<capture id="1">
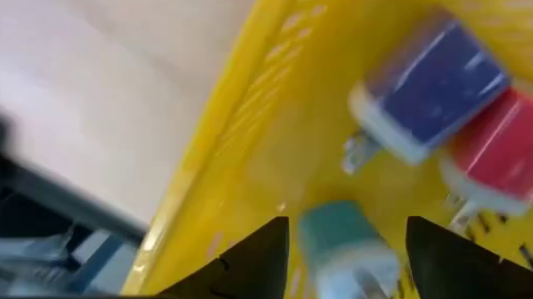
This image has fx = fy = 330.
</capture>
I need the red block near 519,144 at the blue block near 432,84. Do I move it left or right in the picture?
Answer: left
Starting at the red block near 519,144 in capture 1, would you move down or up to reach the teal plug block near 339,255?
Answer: down
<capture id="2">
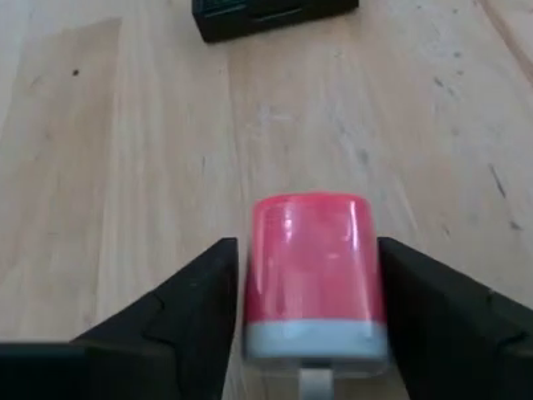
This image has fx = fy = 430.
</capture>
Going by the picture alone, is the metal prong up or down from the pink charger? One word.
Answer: down
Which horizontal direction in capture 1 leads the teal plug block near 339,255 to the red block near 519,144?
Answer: right
